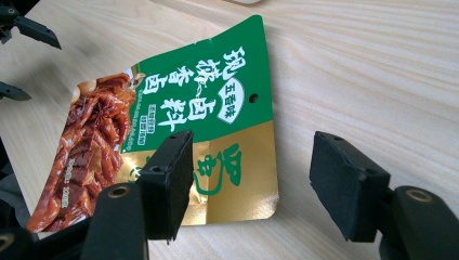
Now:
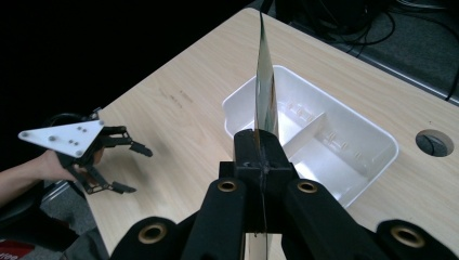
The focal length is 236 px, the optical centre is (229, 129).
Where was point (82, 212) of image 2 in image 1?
hidden
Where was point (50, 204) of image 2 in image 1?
hidden
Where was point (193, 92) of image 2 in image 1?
out of view
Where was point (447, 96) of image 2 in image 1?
out of view
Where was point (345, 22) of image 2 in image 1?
out of view
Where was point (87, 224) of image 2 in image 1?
hidden
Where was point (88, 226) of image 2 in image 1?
hidden
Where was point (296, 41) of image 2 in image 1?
out of view
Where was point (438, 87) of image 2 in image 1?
out of view
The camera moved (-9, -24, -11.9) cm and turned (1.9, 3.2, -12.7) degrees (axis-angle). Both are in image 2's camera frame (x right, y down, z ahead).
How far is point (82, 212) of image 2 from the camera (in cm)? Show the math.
In image 1: hidden, so can't triangulate
Estimated depth ~ 118.9 cm
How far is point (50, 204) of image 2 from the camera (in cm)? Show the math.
In image 1: hidden, so can't triangulate
Estimated depth ~ 125.3 cm
